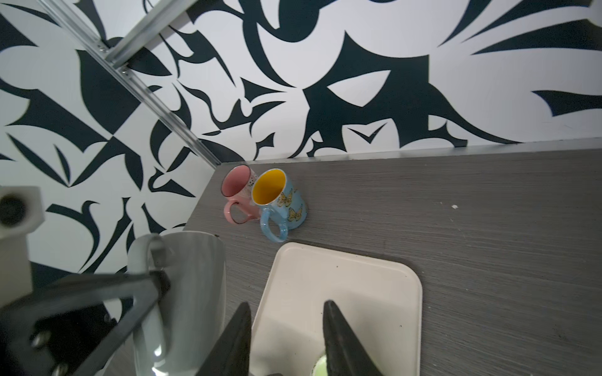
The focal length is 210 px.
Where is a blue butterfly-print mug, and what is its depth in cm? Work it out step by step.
Location: (289, 214)
Edges: (257, 178), (292, 228)
Size in the image = √((292 - 257)² + (228 - 178)²) = 61 px
Real size ≈ 12.8 cm
Distance from the camera = focal length · real size / size in the image = 210 · 12.8 / 61 = 44.1 cm
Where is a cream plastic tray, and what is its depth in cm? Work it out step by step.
Location: (375, 289)
Edges: (258, 308), (421, 314)
Size in the image = √((421 - 258)² + (314 - 308)²) = 163 px
Real size ≈ 28.2 cm
Distance from the camera = focal length · real size / size in the image = 210 · 28.2 / 163 = 36.3 cm
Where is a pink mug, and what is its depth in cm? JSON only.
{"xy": [233, 187], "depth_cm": 51.7}
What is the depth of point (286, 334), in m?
0.375
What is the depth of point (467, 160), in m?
0.389
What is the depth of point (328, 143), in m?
0.558
